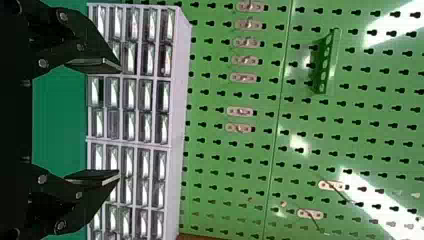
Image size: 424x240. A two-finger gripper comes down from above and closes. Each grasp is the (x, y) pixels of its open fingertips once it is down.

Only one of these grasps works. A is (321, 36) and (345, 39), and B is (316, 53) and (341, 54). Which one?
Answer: B

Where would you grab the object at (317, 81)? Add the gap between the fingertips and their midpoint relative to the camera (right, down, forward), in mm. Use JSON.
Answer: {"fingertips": [[314, 59], [340, 61]], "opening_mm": 71, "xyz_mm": [322, -173, 602]}

